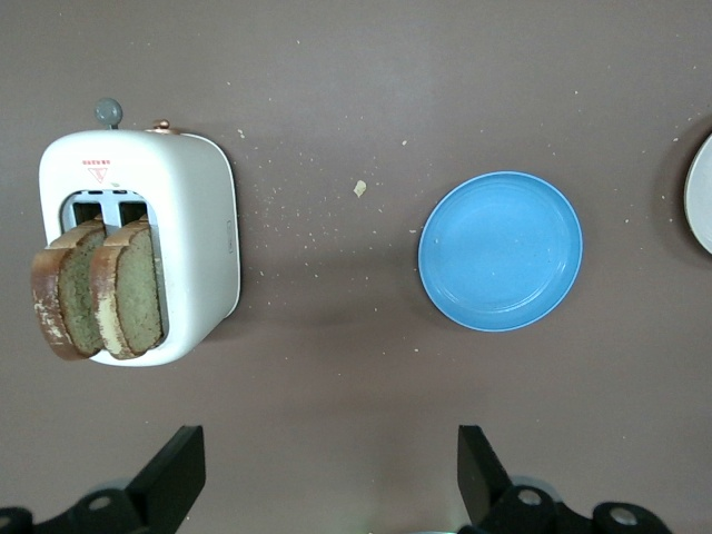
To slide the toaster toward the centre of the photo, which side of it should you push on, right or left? Left.
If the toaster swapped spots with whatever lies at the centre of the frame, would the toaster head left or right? Right.
